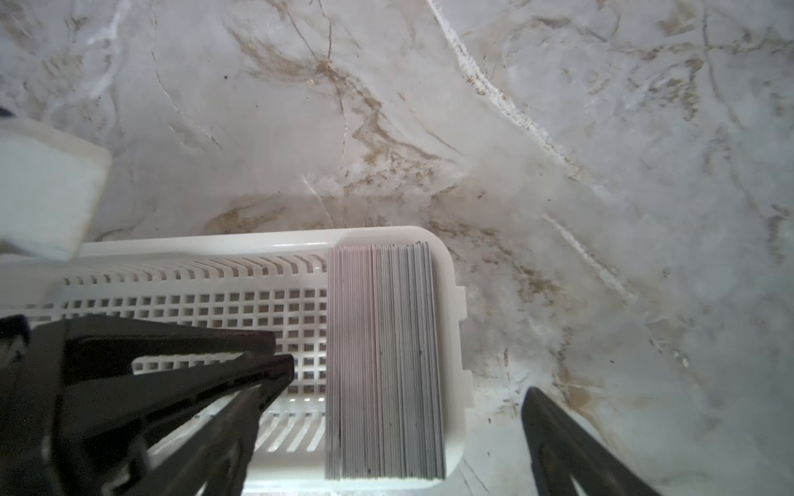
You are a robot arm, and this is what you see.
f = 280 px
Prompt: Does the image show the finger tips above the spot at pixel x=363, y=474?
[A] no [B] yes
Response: [B]

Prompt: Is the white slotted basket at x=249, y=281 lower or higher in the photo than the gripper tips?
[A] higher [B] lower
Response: [A]

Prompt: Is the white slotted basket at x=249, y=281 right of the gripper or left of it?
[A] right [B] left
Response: [B]

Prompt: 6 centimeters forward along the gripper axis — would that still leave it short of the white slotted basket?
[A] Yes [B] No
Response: [A]

